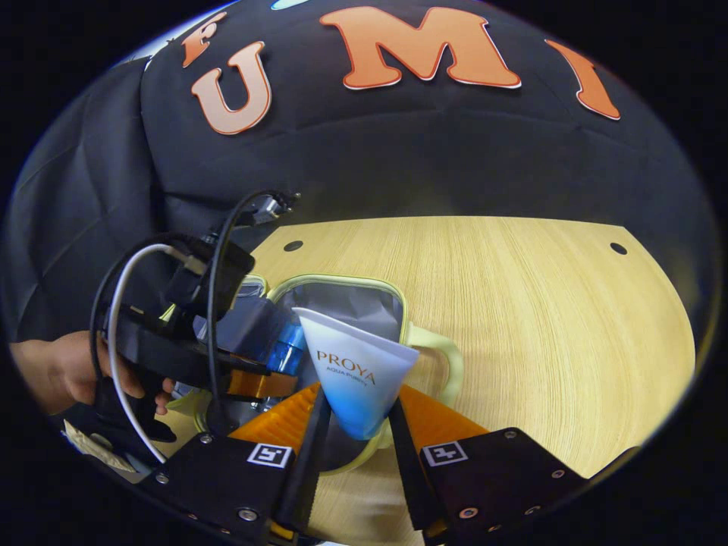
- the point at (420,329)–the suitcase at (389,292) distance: 69 mm
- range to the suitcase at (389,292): 313 mm
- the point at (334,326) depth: 97 mm
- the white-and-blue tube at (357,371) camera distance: 99 mm
